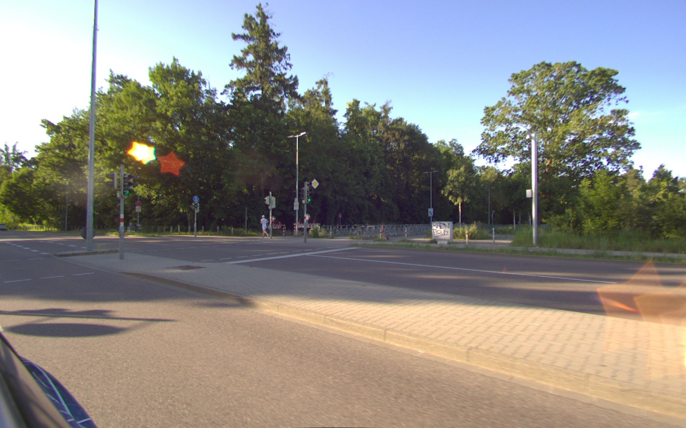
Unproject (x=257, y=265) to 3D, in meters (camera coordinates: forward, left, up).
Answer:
(11.49, 2.57, -1.67)

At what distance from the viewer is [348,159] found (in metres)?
47.3

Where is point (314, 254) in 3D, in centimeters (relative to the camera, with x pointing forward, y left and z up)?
(1499, 98, -169)

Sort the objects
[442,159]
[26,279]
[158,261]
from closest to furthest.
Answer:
[26,279], [158,261], [442,159]

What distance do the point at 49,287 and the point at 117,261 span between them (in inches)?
221

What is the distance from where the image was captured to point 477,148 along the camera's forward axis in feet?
205

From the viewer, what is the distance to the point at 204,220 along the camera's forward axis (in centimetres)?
4772

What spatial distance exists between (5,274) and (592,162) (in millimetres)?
63933

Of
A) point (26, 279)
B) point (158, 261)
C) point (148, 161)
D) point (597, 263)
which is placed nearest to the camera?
point (26, 279)

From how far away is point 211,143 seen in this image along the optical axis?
38.4 m

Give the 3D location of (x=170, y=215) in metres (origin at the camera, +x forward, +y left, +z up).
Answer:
(39.19, 18.34, -0.31)

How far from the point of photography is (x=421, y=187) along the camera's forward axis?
244 ft

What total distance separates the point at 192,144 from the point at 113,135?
30.6 ft

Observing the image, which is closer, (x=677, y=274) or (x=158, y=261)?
(x=677, y=274)

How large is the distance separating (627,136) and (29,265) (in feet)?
217

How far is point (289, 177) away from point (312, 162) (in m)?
3.05

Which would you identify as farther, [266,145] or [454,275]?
[266,145]

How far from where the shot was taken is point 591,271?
30.8ft

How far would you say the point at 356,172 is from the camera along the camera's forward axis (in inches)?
1839

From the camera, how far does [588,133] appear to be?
44126 mm

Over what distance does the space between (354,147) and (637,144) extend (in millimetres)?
38924

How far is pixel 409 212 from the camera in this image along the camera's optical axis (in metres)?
68.3
